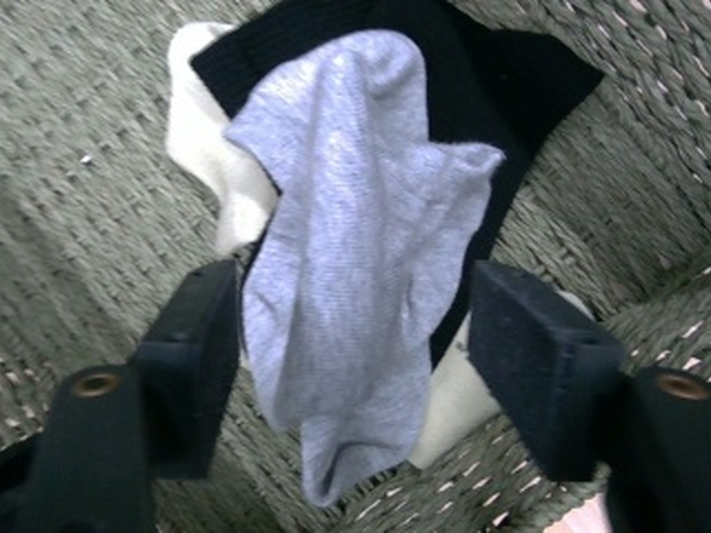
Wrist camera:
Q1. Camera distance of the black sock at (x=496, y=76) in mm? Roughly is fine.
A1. Around 178 mm.

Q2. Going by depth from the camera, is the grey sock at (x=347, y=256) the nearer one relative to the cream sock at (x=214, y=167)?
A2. Yes.

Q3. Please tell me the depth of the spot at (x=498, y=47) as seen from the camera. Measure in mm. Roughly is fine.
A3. Around 177 mm.

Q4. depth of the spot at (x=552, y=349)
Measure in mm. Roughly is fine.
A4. Around 76 mm.

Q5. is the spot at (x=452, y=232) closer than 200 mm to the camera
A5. Yes.

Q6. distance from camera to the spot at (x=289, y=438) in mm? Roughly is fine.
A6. Around 202 mm.

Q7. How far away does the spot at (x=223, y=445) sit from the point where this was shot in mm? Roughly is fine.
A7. Around 201 mm.

